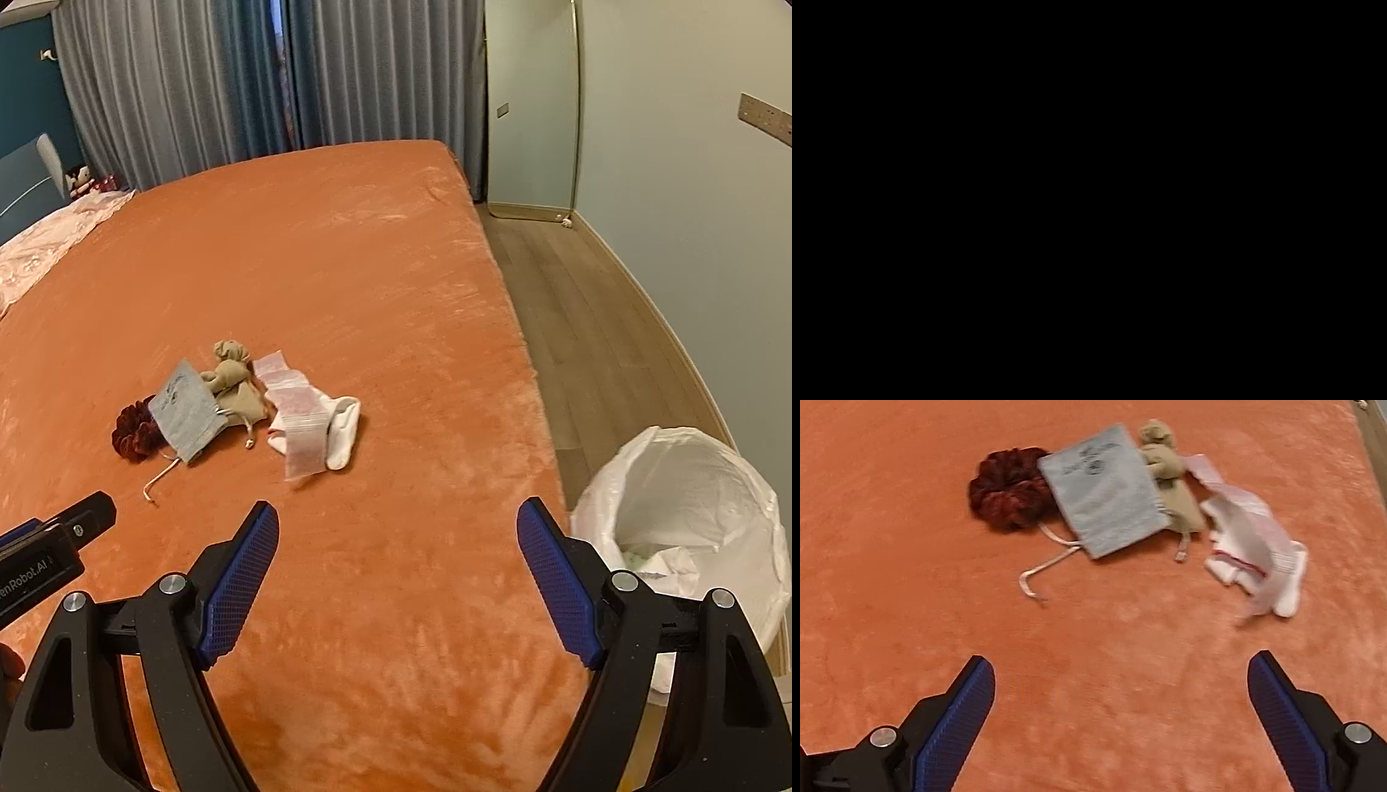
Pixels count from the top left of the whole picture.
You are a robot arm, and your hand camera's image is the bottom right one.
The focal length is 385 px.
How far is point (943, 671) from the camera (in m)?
0.229
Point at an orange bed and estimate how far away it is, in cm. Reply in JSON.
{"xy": [868, 427], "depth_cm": 33.5}
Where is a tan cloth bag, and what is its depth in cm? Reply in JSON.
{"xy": [1169, 471], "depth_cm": 32.3}
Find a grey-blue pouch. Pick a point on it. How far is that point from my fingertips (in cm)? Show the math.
Where the fingertips would meet: at (1117, 652), depth ≈ 13.1 cm
Grey-blue pouch: at (1105, 490), depth ≈ 30.0 cm
Ahead = object depth − fingertip depth = 30.0 − 13.1 = 16.9 cm
Right of the fingertips ≈ -1.0 cm
Down from the fingertips ≈ -8.3 cm
Distance = √(ahead² + right² + down²) = √(16.9² + (-1.0)² + (-8.3)²) = 18.9 cm
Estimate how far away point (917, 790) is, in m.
0.060
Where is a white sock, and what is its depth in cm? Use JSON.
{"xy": [1287, 576], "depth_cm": 28.5}
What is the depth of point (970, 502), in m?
0.290
